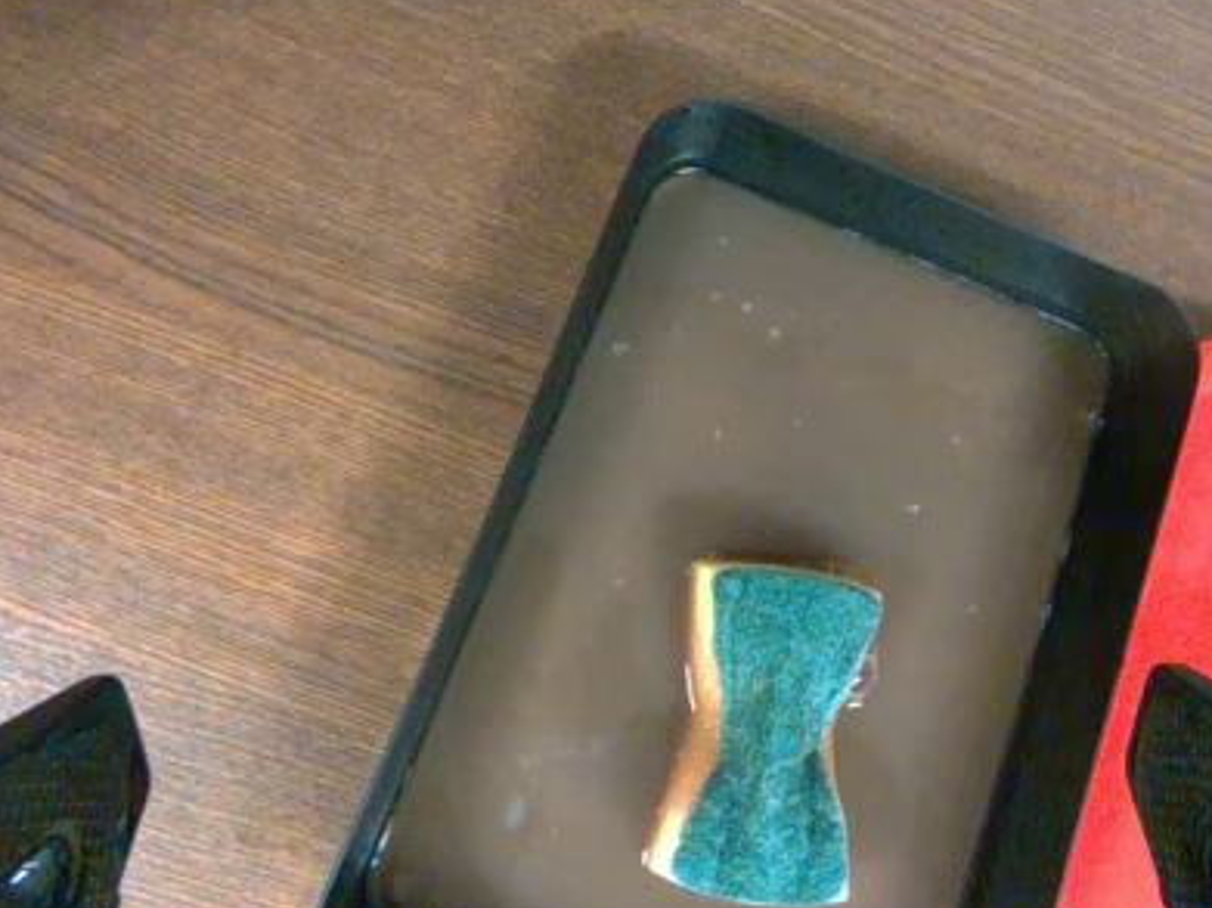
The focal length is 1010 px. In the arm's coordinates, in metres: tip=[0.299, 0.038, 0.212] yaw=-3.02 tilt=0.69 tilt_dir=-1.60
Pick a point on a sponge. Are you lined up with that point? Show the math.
Sponge: at (748, 844)
Spot straight below the gripper: (553, 636)
Offset right in the picture ≈ 0.055 m
Offset up in the picture ≈ -0.054 m
Picture right, in the arm's axes = (cos(yaw), sin(yaw)) = (cos(-3.02), sin(-3.02)) = (-0.993, -0.121)
Picture up, in the arm's axes = (-sin(yaw), cos(yaw)) = (0.121, -0.993)
Move = offset right * picture right + offset up * picture up = 0.055 * (-0.993, -0.121) + (-0.054) * (0.121, -0.993) = (-0.061, 0.047) m
Goal = tip + move = (0.299, 0.038) + (-0.061, 0.047) = (0.238, 0.085) m
Distance to move = sqrt((-0.061)^2 + 0.047^2) = 0.077 m
Lined up (within 0.02 m)? 0.077 >= 0.02, so no
